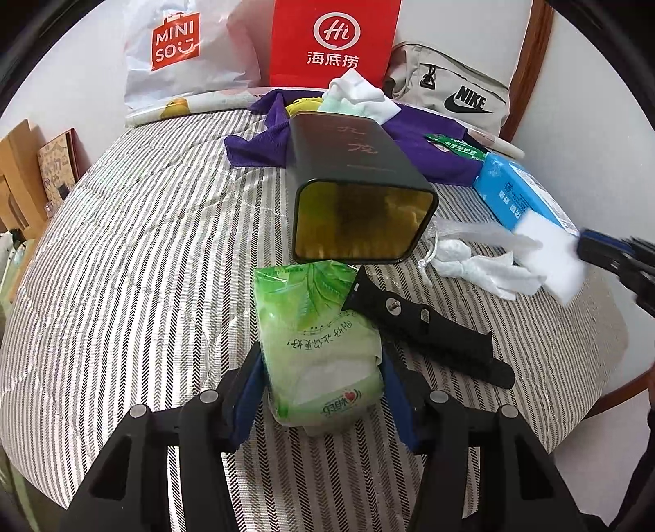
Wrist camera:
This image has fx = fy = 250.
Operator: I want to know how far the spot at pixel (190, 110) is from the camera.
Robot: 11.6 in
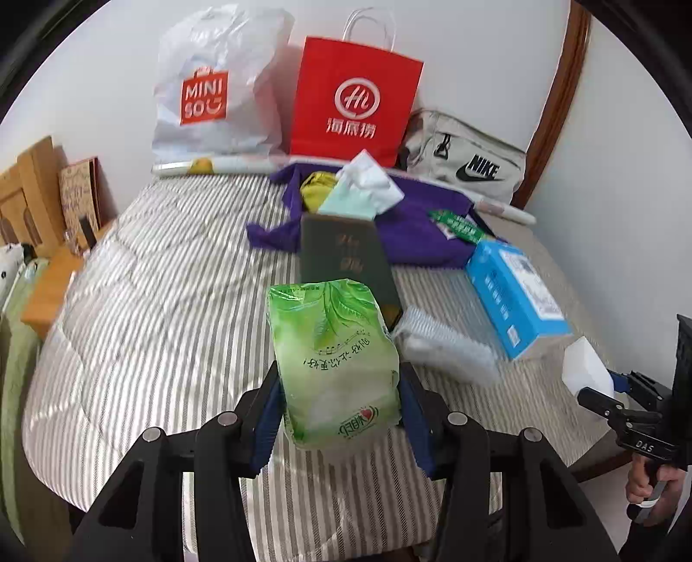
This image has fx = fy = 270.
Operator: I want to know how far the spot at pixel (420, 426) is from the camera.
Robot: 3.1 in
